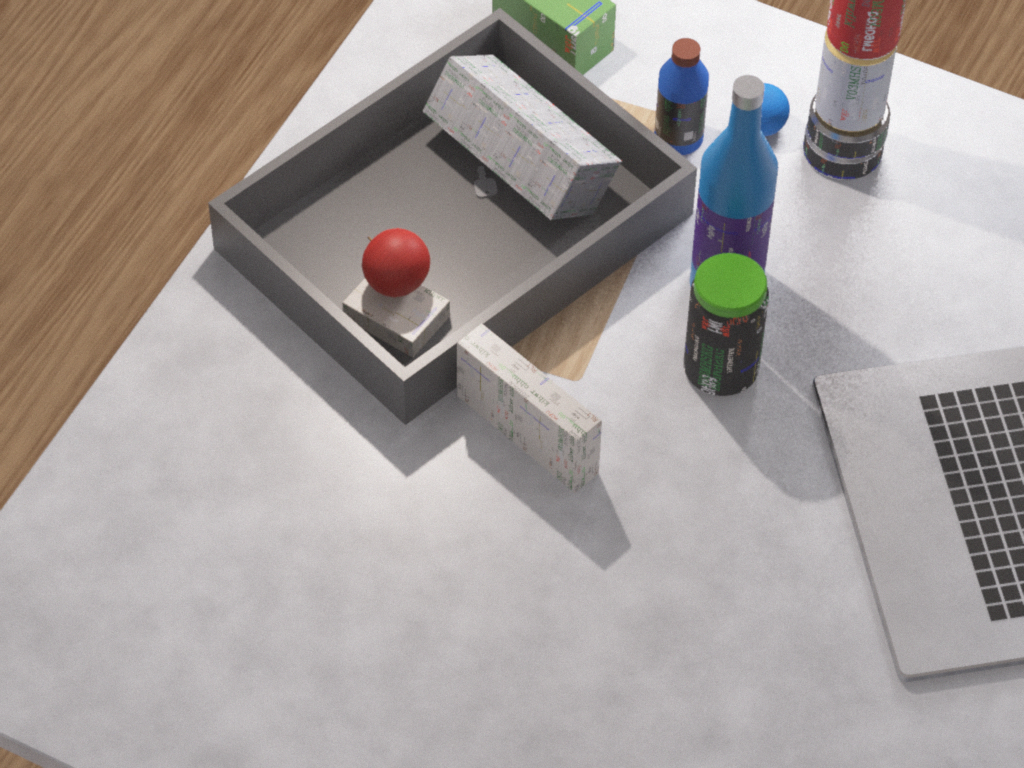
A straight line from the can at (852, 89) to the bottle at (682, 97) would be 0.18 metres long.
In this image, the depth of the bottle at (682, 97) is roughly 2.99 metres.
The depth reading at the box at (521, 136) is 2.96 metres.
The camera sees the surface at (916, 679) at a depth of 2.69 metres.
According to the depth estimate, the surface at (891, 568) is 2.75 metres from the camera.
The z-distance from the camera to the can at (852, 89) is 2.93 metres.
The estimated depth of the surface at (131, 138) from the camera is 3.97 metres.
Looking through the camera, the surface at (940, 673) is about 2.68 metres away.
